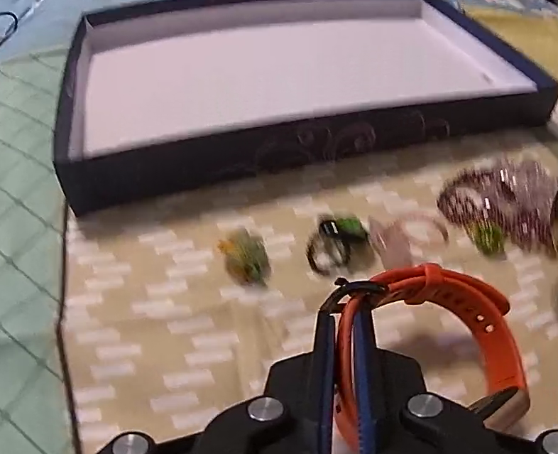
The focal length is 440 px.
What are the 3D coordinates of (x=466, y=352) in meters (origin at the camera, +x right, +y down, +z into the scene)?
(0.070, 0.049, 0.151)

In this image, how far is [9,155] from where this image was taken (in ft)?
0.72

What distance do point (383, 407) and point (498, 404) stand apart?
61 millimetres

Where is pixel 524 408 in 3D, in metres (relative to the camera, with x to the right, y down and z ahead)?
(0.073, 0.058, 0.111)

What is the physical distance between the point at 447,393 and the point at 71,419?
0.13 metres

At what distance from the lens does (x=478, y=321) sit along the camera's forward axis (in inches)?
5.55

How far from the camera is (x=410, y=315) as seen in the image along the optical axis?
16.3 cm

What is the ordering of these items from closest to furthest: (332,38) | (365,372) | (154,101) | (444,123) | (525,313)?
(365,372) → (525,313) → (444,123) → (154,101) → (332,38)

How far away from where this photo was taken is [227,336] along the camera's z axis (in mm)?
155

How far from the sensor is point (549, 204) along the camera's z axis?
0.674ft

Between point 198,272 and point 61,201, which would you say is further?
point 61,201

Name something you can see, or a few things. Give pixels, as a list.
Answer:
- orange rubber-strapped wristwatch (450, 321)
- pale pink bangle (411, 236)

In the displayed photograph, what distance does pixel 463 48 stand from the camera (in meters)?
0.33

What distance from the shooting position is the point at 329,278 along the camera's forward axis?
0.573 ft

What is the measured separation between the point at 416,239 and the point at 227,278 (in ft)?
0.28

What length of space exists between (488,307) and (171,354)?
112 millimetres

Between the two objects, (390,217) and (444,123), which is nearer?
(390,217)

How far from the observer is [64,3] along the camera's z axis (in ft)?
1.68
